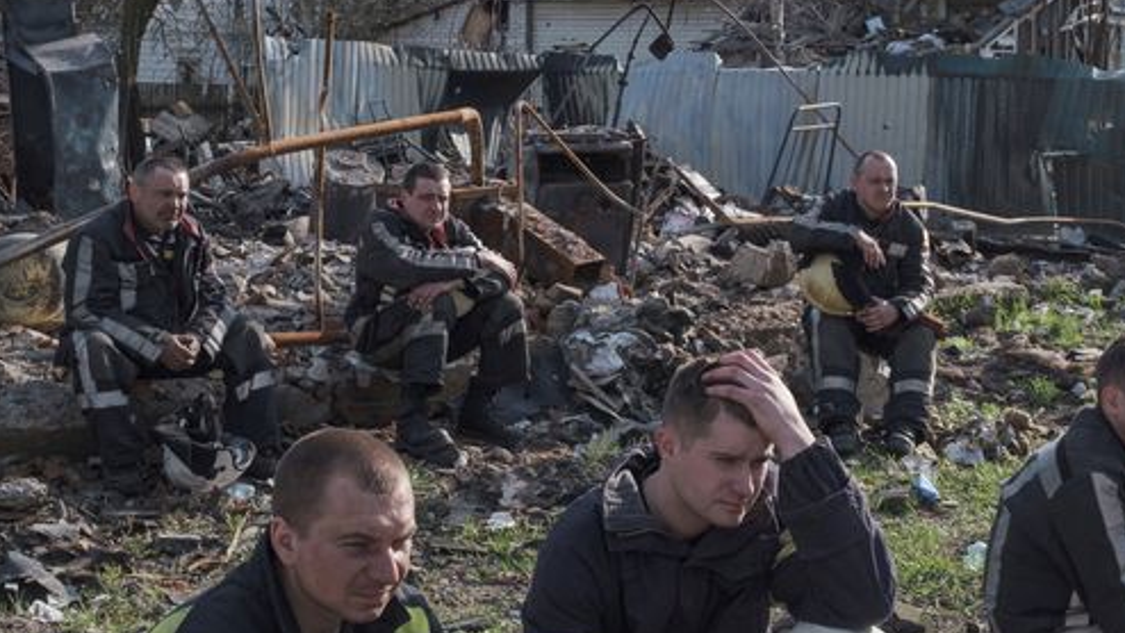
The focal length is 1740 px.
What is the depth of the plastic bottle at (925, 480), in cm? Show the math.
Opposite edges: (915, 451), (930, 510)
Physical size ≈ 29.1 cm
Size in pixels = √((930 - 915)² + (510 - 451)²) = 61 px
Distance from the camera = focal length × physical size / size in pixels = 1740 × 29.1 / 61 = 830.1 cm
